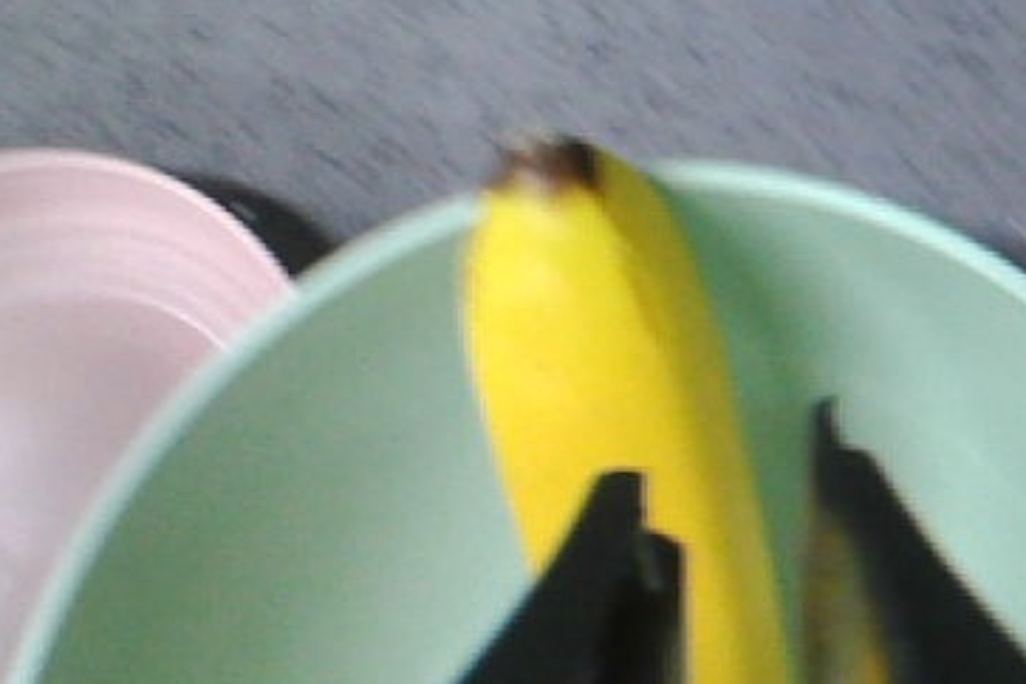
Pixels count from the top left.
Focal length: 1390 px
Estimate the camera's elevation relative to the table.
~0.298 metres.

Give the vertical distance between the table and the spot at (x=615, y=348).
~0.105 metres.

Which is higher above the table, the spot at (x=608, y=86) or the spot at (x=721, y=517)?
The spot at (x=721, y=517).

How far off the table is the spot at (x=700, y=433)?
~0.086 metres.

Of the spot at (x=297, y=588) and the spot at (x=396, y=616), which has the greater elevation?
The spot at (x=297, y=588).

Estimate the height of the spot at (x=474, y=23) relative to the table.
~0.000 metres.

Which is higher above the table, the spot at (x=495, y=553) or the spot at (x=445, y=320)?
The spot at (x=445, y=320).

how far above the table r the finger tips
~0.180 metres.

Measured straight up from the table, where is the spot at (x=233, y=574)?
~0.066 metres.

